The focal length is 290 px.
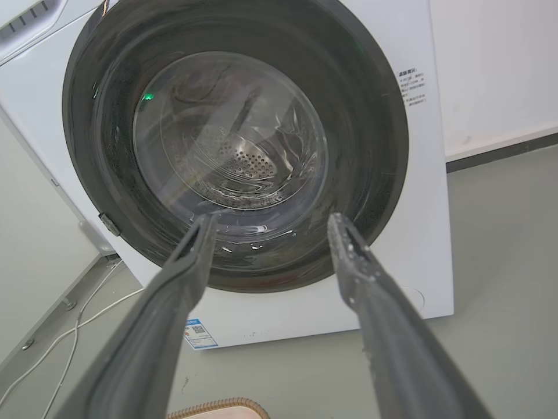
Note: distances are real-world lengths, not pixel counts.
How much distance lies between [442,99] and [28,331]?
64.42 inches

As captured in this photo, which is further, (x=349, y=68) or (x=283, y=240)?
(x=283, y=240)

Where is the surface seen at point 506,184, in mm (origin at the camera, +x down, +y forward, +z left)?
(-80, 909, -715)

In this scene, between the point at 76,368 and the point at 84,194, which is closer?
the point at 84,194

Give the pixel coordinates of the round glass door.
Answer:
(232, 134)

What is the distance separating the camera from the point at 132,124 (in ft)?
1.350

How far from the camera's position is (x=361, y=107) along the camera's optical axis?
34.7 centimetres

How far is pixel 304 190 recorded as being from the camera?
46.7 centimetres

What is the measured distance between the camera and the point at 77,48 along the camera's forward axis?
0.343 m

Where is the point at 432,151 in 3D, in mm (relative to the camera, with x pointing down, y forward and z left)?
(-83, 409, -216)

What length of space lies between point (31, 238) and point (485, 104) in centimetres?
168.8

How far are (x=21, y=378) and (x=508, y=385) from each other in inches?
54.31

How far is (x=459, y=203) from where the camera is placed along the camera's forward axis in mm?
912

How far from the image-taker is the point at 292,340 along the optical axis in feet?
2.307

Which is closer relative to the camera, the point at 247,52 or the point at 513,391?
the point at 247,52

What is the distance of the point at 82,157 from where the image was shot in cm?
42.2

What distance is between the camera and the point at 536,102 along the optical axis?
2.891ft

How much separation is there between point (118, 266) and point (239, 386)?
1.001m
